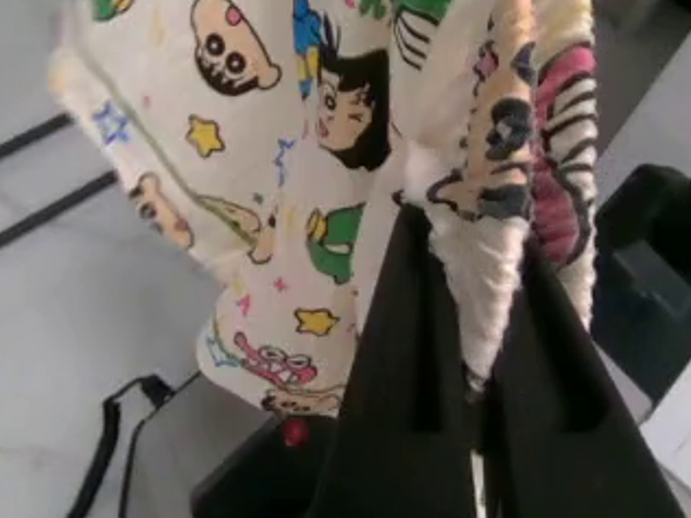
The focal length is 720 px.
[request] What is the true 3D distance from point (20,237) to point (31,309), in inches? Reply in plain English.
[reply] As the crow flies, point (20,237) to point (31,309) is 4.8 inches.
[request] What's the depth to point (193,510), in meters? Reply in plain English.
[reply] The distance from the camera to point (193,510) is 0.723 meters.
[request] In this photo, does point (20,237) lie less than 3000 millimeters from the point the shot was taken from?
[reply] yes
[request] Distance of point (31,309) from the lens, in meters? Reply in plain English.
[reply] Point (31,309) is at a depth of 1.069 meters.
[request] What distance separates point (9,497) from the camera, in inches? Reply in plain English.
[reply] In camera coordinates, point (9,497) has a depth of 37.5 inches.
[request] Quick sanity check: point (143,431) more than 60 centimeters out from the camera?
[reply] yes
